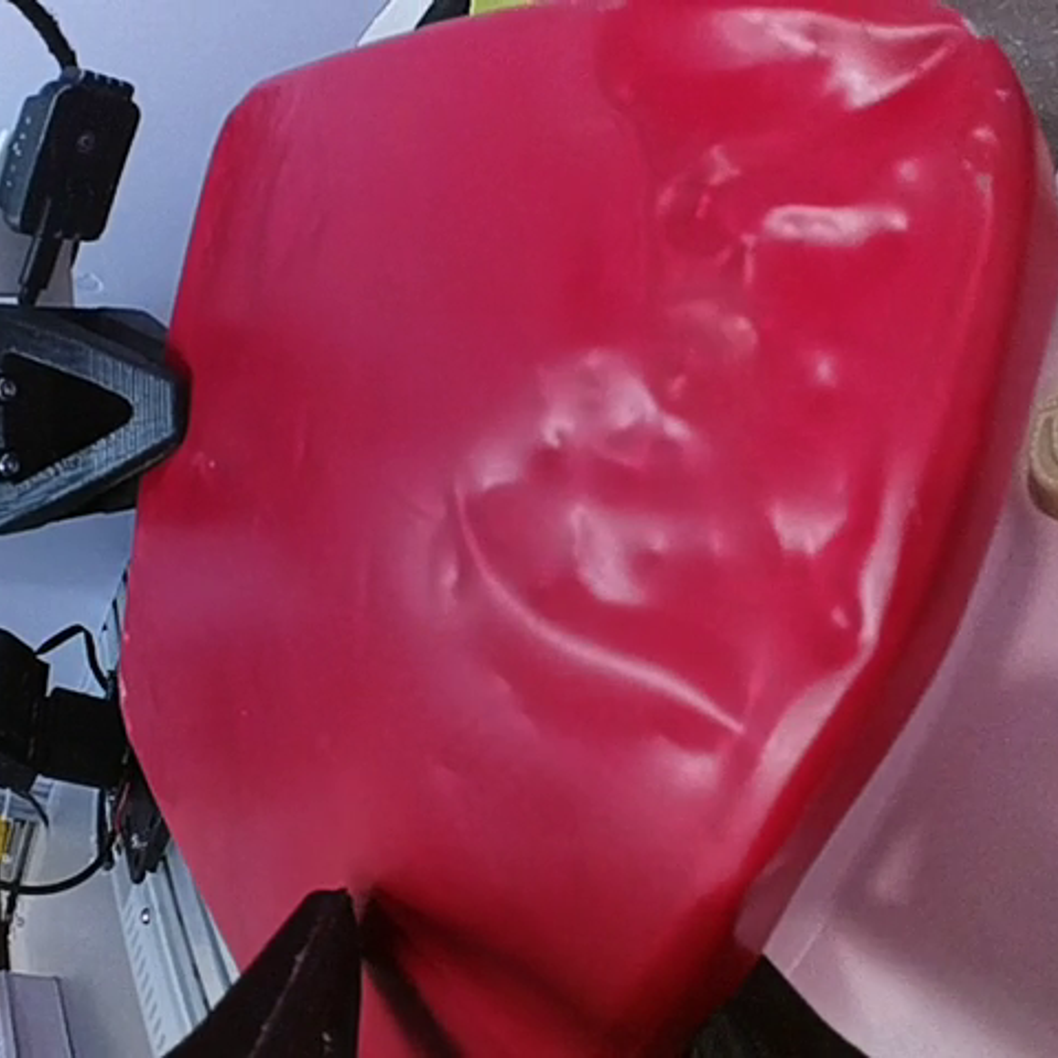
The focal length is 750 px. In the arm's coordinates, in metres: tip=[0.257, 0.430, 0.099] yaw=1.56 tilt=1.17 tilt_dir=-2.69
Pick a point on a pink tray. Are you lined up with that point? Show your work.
Pink tray: pixel (995, 904)
Where the gripper would land if lowered straight down: (505, 924)
Error right in the picture ≈ 0.047 m
Error up in the picture ≈ -0.008 m, after correcting for the viewing angle (in raw pixels, the point is above the landing spot)
Picture right, in the arm's axes = (cos(yaw), sin(yaw)) = (cos(1.56), sin(1.56)) = (0.011, 1.000)
Picture up, in the arm's axes = (-sin(yaw), cos(yaw)) = (-1.000, 0.011)
Move = error right · picture right + error up · picture up = 0.047 · (0.011, 1.000) + (-0.008) · (-1.000, 0.011) = (0.009, 0.047) m
Goal = tip + move = (0.257, 0.430) + (0.009, 0.047) = (0.266, 0.477) m
Length of the move = √(0.009² + 0.047²) = 0.048 m
Lined up (within 0.02 m)? 0.048 ≥ 0.02, so no
